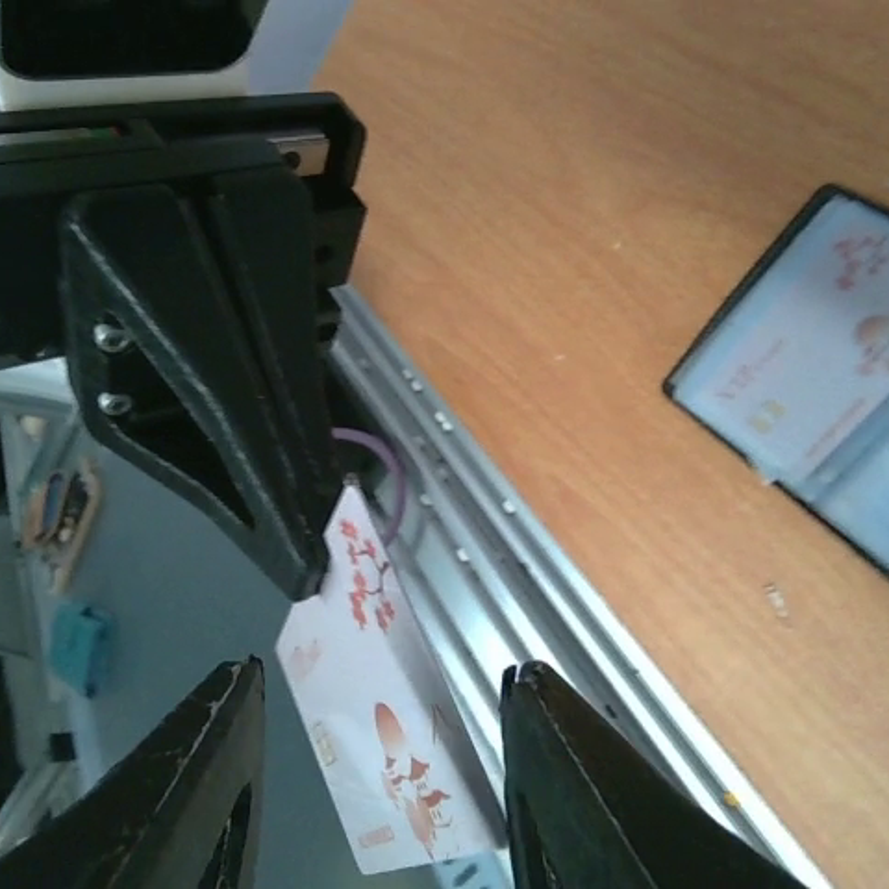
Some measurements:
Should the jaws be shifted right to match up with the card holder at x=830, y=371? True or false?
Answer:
True.
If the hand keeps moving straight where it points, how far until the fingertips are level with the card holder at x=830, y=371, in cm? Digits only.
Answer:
18.3
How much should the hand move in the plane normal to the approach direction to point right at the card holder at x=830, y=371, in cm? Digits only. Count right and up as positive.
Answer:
16.6, -2.2
